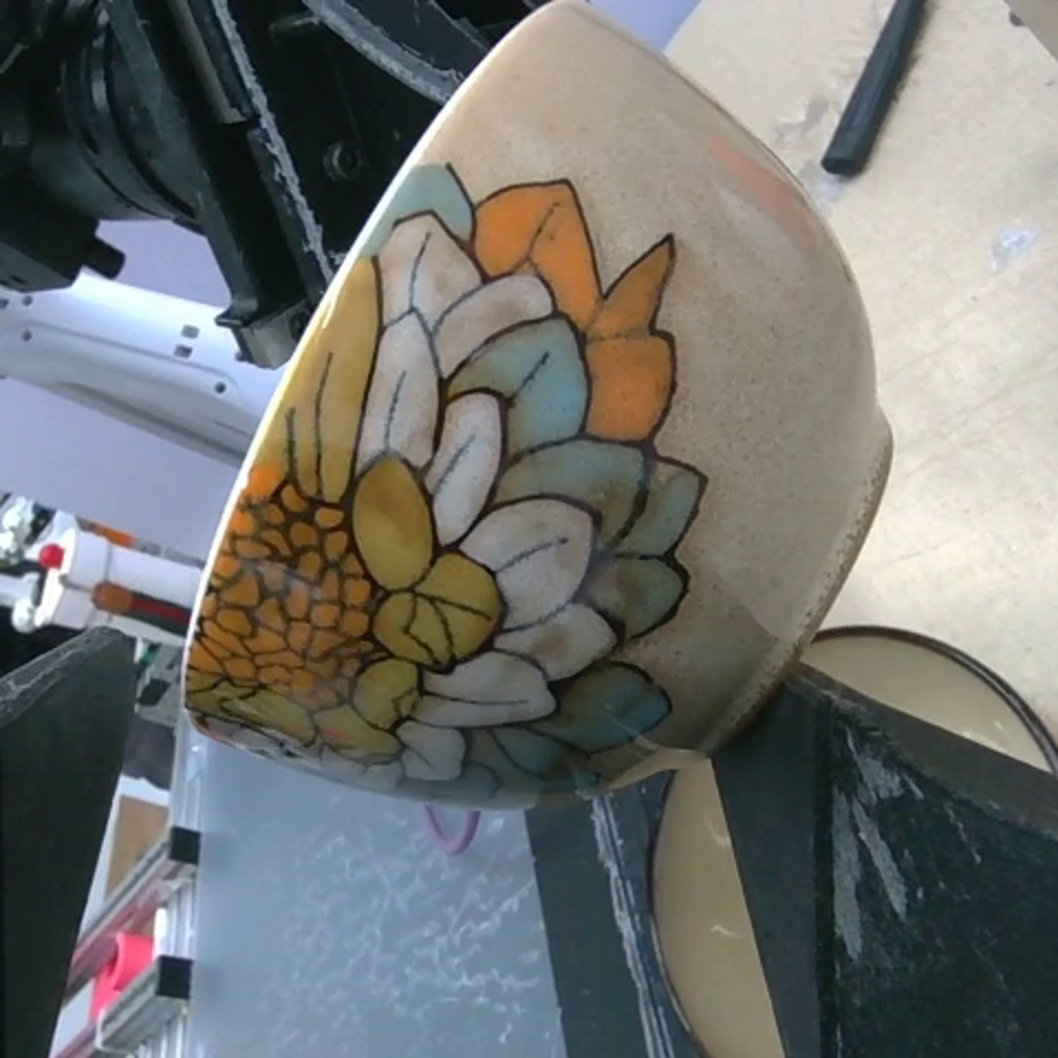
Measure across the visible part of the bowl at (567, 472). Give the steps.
Physical span: about 8.7 cm
Edges: (394, 795), (745, 133)
Span in the image = sqrt((745 - 394)^2 + (795 - 133)^2) = 749 px
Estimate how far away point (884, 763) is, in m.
0.09
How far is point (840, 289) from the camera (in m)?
0.11
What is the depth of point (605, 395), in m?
0.09
